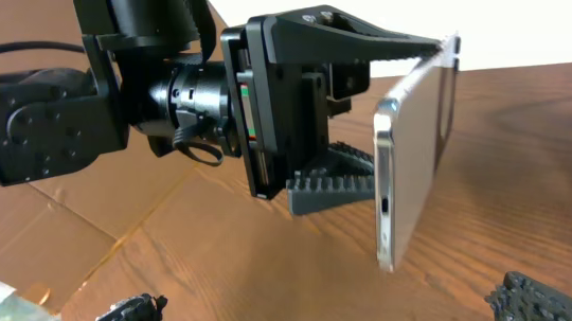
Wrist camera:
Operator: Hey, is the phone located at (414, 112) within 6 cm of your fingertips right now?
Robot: no
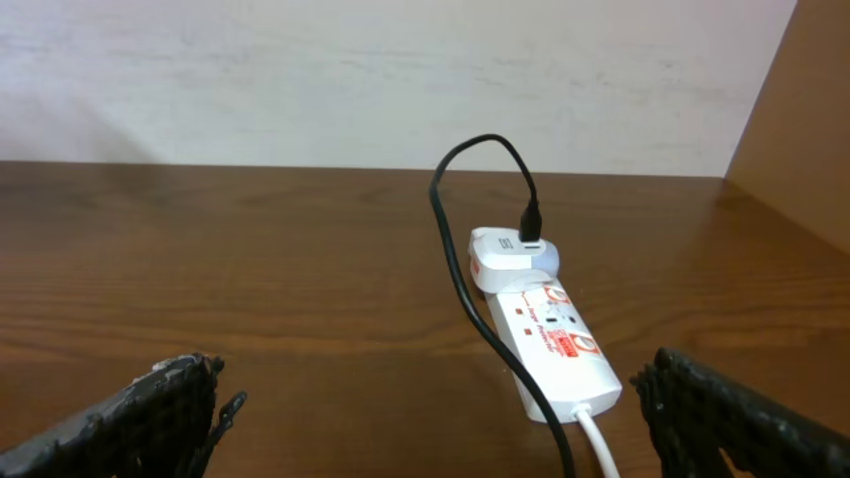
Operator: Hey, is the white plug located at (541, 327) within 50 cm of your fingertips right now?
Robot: yes
